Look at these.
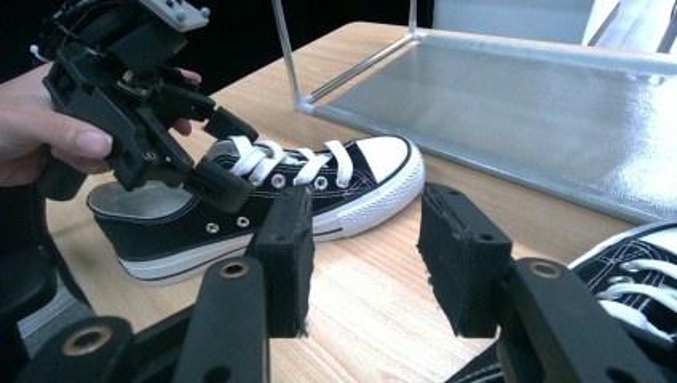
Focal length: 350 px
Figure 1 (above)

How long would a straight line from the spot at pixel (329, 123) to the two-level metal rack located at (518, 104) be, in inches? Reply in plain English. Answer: The segment joining the spot at pixel (329, 123) and the two-level metal rack located at (518, 104) has a length of 8 inches.
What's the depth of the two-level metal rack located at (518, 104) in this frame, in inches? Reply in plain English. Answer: The estimated depth of the two-level metal rack located at (518, 104) from the camera is 15 inches.
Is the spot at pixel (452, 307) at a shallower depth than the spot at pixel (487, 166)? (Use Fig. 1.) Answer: Yes
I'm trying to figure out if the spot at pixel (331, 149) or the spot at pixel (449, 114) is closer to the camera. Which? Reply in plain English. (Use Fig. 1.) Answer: When the spot at pixel (331, 149) and the spot at pixel (449, 114) are compared by distance to the camera, the closer is the spot at pixel (331, 149).
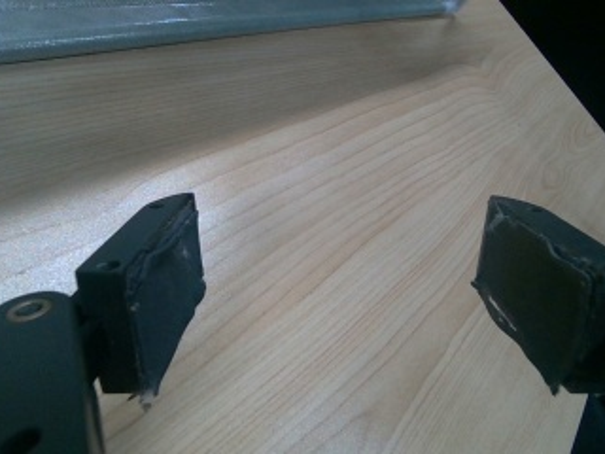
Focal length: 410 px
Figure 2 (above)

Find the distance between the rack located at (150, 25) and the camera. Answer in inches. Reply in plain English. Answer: The rack located at (150, 25) appears at a camera distance of 8 inches.
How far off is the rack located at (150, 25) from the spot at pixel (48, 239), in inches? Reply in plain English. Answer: A string stretched from the spot at pixel (48, 239) to the rack located at (150, 25) would measure 5 inches.
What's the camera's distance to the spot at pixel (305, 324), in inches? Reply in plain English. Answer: The spot at pixel (305, 324) is at a depth of 7 inches.
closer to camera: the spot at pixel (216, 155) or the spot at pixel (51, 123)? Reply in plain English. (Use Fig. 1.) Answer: In the depth comparison of the spot at pixel (216, 155) and the spot at pixel (51, 123), the closer one is the spot at pixel (51, 123).
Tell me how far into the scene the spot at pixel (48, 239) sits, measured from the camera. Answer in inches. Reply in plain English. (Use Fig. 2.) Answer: From where the picture was taken, the spot at pixel (48, 239) is about 5 inches away.
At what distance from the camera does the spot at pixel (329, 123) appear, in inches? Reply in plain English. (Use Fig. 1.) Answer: Seen from the camera, the spot at pixel (329, 123) lies at a depth of 16 inches.
